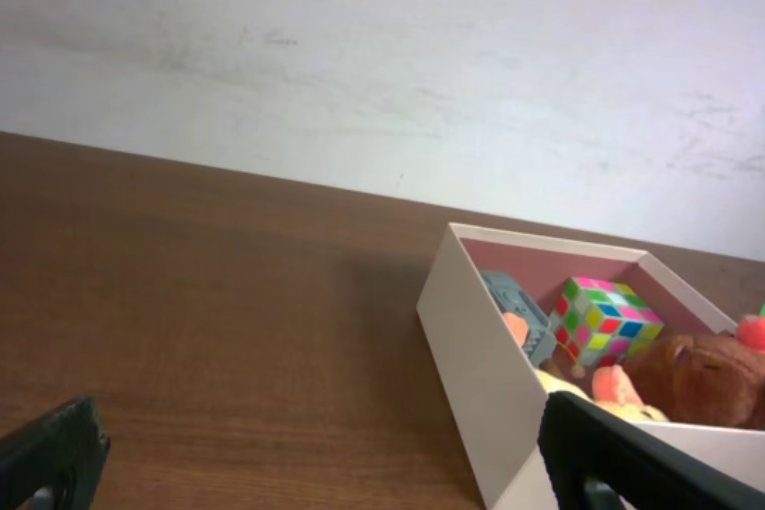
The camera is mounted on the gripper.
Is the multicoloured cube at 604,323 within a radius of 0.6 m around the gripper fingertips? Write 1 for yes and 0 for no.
1
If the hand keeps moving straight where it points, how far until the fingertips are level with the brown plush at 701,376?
0.14 m
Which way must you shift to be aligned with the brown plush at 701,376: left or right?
Right
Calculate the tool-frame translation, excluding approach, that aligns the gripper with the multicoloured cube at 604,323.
0.23 m right, then 0.14 m down
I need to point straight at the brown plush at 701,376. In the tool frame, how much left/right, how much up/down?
0.22 m right, then 0.11 m down
